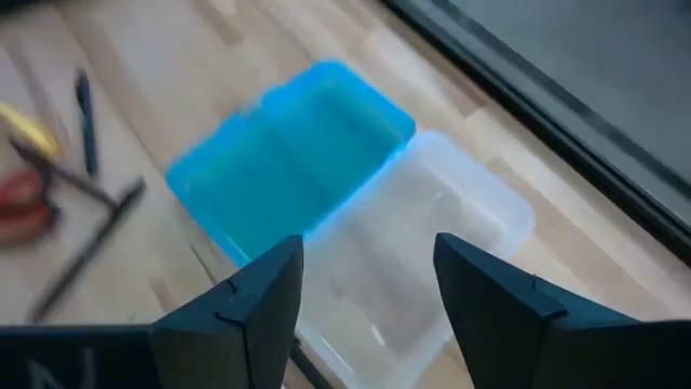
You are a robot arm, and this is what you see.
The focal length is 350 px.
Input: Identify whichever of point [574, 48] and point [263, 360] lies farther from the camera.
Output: Point [574, 48] is farther.
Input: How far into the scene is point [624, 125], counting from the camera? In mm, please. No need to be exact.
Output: Looks like 413 mm.
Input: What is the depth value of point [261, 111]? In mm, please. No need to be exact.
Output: 370 mm or so.
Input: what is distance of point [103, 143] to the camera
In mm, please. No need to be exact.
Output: Depth: 355 mm.
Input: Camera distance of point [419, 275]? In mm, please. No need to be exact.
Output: 310 mm or so.
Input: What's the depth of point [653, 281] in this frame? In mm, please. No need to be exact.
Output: Somewhere near 317 mm.
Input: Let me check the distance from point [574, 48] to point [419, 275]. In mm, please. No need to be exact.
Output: Somewhere around 396 mm.
